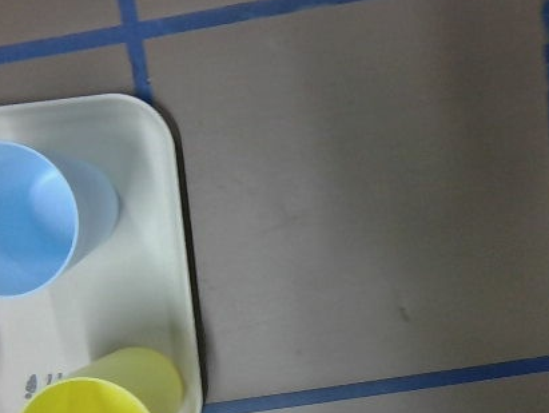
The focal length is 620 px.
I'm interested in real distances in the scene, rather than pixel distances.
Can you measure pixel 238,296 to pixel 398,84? 16.1 cm
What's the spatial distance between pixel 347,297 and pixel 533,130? 15.0 cm
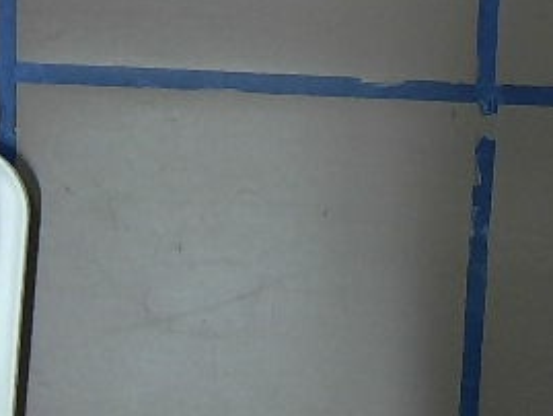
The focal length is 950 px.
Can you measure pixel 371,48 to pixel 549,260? 14.1 cm
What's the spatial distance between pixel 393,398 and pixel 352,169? 12.1 cm
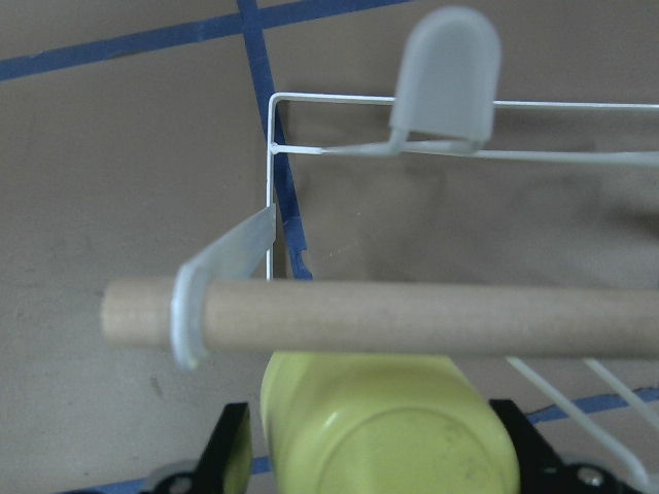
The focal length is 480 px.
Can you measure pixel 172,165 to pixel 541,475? 21.6 cm
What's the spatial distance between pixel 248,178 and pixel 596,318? 19.8 cm
